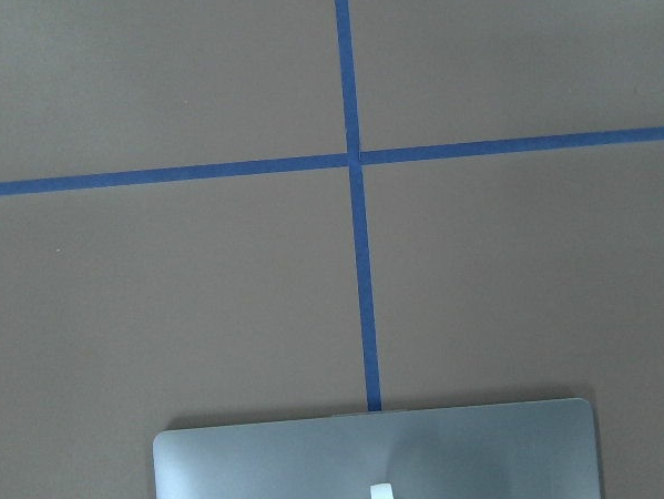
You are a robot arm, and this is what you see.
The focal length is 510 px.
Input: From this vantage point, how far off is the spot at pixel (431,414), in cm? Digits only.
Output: 35.6
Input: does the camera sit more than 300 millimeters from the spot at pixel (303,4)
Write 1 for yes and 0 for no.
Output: 1
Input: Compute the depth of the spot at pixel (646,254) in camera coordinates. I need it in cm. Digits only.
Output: 36.4
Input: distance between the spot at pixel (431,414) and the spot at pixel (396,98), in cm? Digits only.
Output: 22.7
